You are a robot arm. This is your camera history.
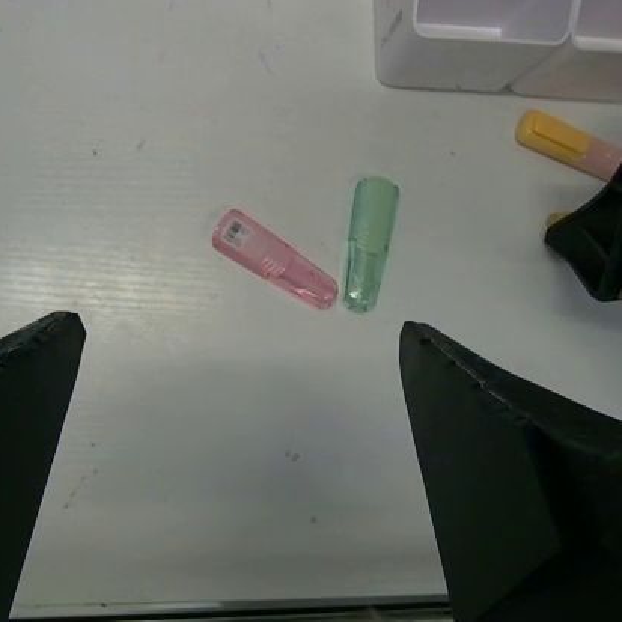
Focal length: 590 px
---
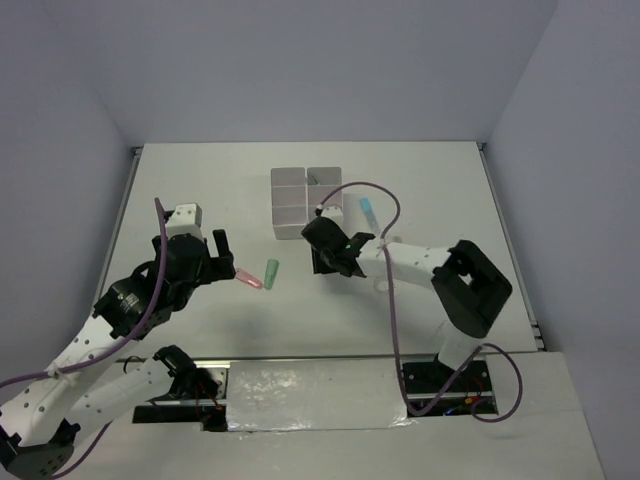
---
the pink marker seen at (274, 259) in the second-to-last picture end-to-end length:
8.5 cm
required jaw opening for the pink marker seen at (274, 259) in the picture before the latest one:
2.6 cm
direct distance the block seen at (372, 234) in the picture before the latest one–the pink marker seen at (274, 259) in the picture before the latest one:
6.4 cm
